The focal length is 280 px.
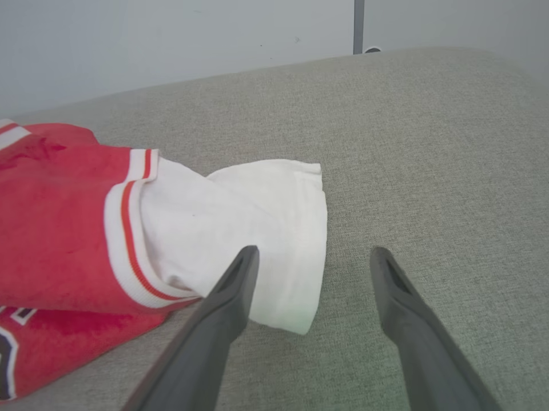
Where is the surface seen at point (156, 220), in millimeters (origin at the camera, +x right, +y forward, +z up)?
(-54, 139, -7)

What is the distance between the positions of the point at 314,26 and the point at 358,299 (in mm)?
493

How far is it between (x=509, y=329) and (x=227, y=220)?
0.153 m

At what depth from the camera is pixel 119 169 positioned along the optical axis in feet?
0.560

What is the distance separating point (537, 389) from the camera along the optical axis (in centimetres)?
10.6

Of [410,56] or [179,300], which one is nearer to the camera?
[179,300]

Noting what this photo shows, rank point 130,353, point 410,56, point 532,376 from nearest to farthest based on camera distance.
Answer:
1. point 532,376
2. point 130,353
3. point 410,56

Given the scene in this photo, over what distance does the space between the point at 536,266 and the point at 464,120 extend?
138 millimetres

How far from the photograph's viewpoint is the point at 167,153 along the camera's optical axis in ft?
0.802

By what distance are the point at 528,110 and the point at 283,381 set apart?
0.299m

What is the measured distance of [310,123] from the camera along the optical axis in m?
0.244

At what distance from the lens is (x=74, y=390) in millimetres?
144

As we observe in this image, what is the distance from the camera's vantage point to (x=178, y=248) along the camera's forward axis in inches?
5.28

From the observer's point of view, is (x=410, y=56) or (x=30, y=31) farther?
(x=30, y=31)

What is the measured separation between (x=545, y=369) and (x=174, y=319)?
190 mm

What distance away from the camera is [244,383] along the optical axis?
0.131 meters

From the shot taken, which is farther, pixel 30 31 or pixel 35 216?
pixel 30 31

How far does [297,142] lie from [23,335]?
19.9cm

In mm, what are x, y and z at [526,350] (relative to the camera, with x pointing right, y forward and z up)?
(124, 115, -71)

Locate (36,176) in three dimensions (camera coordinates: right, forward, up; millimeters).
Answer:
(-119, 155, 14)

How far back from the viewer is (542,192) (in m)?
0.168

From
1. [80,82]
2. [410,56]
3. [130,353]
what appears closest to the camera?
[130,353]

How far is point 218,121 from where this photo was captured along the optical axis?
0.266m
